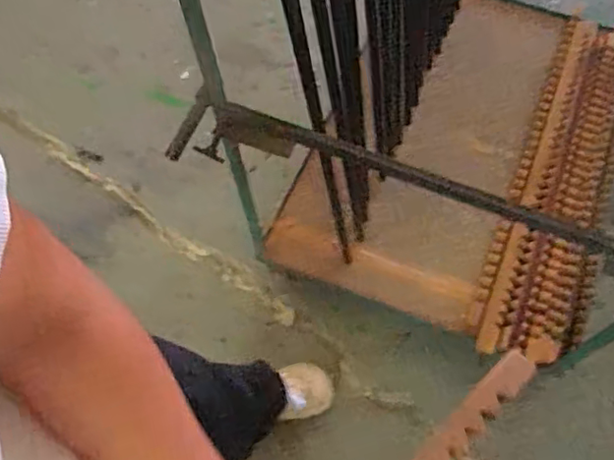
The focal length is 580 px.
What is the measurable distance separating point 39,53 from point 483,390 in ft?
5.180

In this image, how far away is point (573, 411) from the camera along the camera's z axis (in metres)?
1.210

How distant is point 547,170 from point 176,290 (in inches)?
35.07

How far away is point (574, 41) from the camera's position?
141.7 centimetres

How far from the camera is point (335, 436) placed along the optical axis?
3.971ft

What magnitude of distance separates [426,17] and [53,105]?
3.195 ft

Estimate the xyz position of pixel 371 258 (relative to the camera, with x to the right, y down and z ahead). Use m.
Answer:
(0.143, 0.064, 1.277)

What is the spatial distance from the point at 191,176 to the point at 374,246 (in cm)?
54.9

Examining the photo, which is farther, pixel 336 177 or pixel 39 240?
pixel 336 177

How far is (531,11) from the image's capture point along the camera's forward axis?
58.82 inches

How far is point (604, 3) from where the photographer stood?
162.5 cm

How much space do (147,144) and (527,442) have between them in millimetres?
1207

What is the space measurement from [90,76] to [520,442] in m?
1.377

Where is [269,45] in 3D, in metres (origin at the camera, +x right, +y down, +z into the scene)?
(-0.104, -0.521, 1.674)

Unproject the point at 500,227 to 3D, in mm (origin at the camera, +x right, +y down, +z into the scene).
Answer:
(429, -5, 1262)

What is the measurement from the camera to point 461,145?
137.0 centimetres

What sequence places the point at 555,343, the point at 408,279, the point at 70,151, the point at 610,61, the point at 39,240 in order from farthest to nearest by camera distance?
the point at 70,151
the point at 610,61
the point at 408,279
the point at 555,343
the point at 39,240

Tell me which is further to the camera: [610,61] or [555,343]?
[610,61]

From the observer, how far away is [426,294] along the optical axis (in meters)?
1.242

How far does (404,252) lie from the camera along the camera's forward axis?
1.277 meters

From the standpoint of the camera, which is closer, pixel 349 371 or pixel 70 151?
pixel 349 371

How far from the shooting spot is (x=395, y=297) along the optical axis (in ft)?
4.164

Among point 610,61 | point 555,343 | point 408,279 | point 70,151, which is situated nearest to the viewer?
point 555,343
